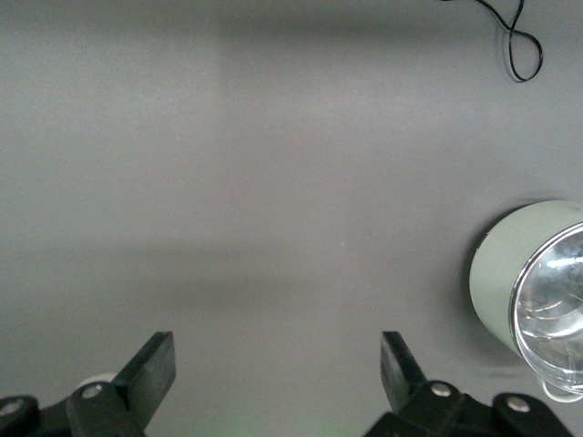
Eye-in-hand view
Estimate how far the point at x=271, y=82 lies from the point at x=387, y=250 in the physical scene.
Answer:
0.321 m
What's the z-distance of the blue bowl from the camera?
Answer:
no blue bowl visible
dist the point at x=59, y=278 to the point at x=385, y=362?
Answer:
0.626 m
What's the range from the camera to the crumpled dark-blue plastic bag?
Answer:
not in the image
